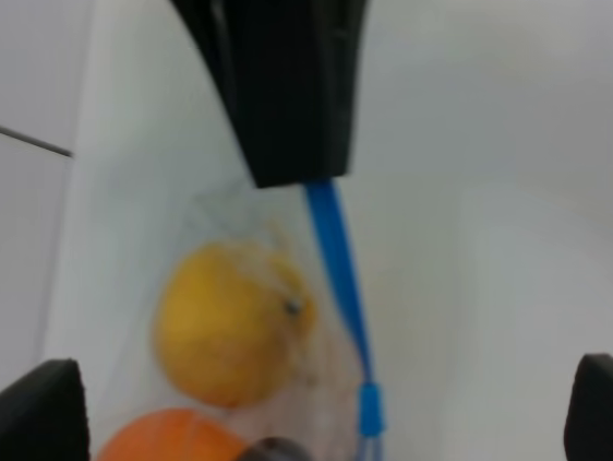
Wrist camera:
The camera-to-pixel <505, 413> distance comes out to 273 mm.
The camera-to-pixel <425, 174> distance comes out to 321 mm.
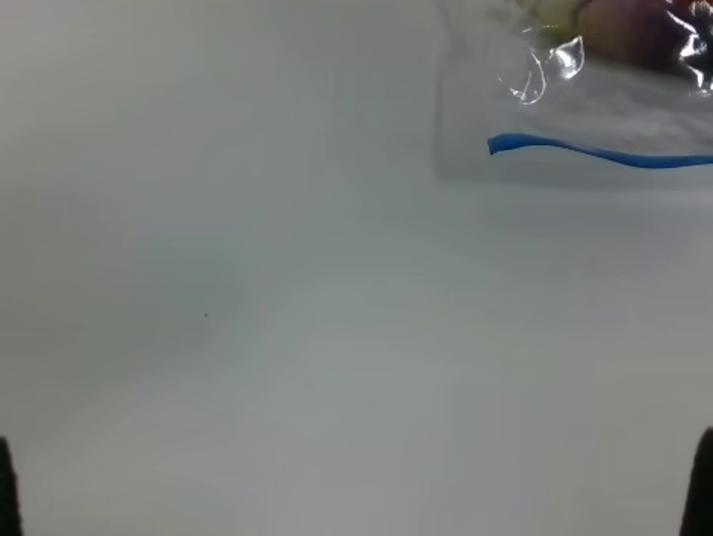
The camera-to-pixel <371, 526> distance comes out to 403 mm.
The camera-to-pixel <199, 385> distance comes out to 432 mm.
